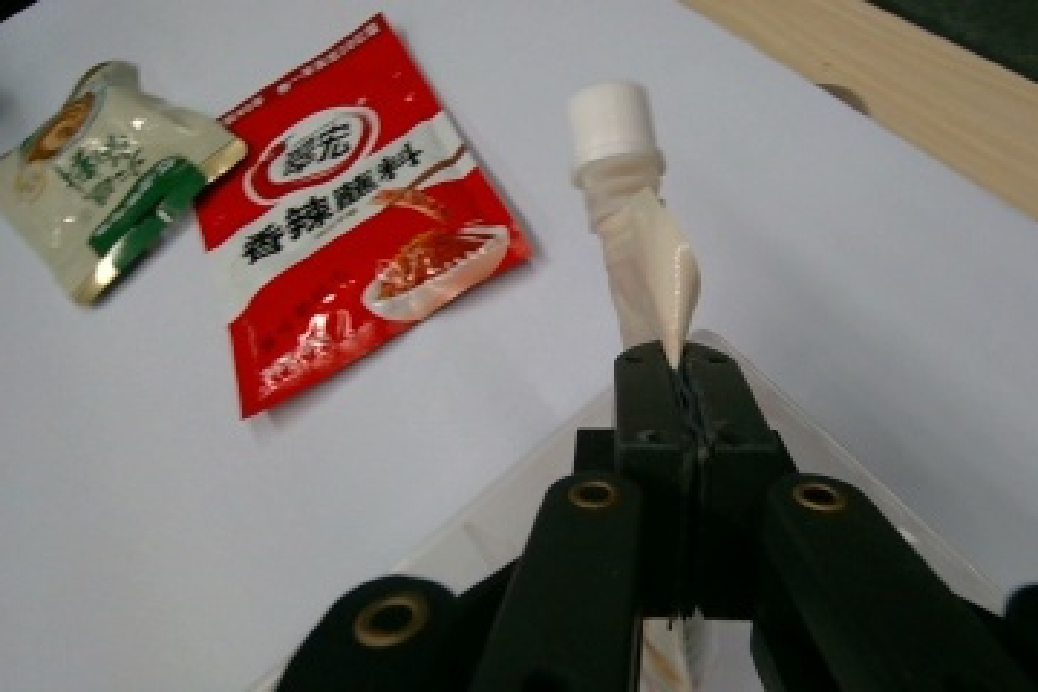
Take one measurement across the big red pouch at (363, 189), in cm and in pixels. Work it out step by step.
True size ≈ 15.1 cm
Edge pixels: (221, 275), (456, 134)
Apparent size = √((456 - 221)² + (275 - 134)²) = 274 px
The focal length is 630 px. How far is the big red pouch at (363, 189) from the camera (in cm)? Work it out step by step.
Depth = focal length × true size / apparent size = 630 × 15.1 / 274 = 34.7 cm
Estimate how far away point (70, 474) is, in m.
0.308
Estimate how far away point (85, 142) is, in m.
0.400
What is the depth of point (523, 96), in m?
0.362
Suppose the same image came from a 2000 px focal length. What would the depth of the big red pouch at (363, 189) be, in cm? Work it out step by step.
Depth = focal length × true size / apparent size = 2000 × 15.1 / 274 = 110.2 cm
